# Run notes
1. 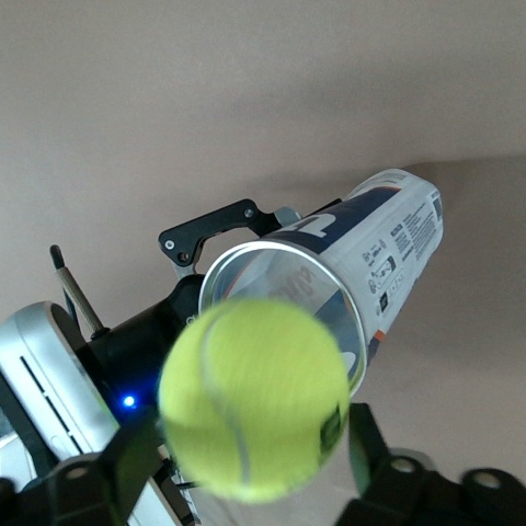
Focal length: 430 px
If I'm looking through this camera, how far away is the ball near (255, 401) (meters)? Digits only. 0.130
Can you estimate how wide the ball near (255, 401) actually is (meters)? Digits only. 0.063
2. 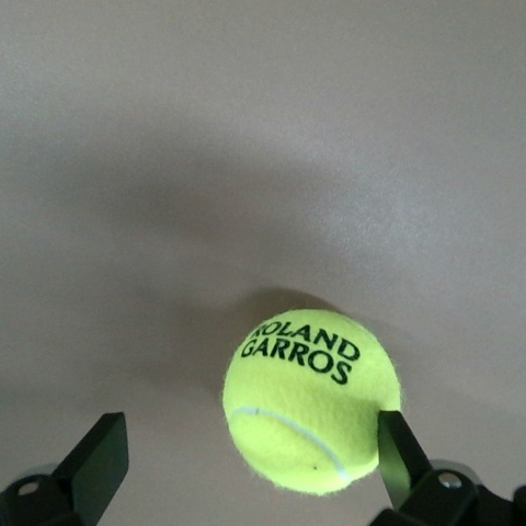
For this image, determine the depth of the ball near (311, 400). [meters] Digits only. 0.138
